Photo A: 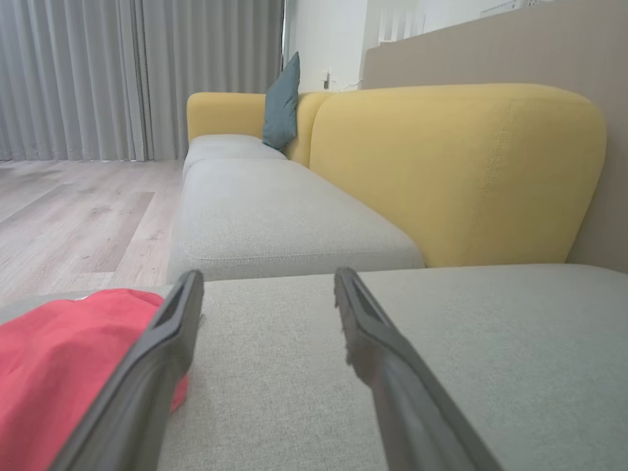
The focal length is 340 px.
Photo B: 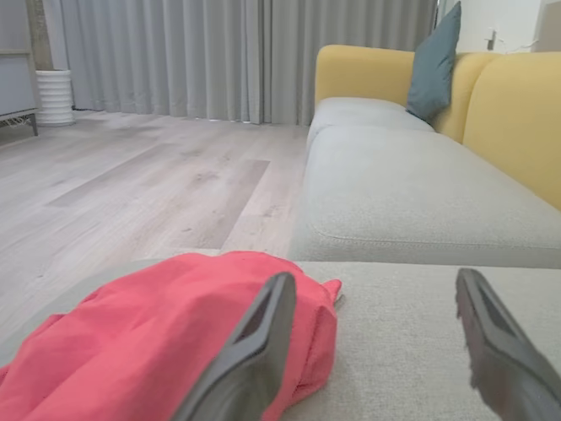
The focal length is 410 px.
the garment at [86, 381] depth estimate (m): 0.22
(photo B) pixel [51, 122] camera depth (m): 3.25
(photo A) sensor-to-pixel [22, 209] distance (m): 1.72
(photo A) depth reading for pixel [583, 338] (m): 0.41
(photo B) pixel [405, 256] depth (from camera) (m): 0.64
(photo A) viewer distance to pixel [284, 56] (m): 3.45
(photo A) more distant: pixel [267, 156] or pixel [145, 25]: pixel [145, 25]
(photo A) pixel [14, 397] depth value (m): 0.17
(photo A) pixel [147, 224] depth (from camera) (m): 1.66
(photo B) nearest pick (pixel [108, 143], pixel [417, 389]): pixel [417, 389]
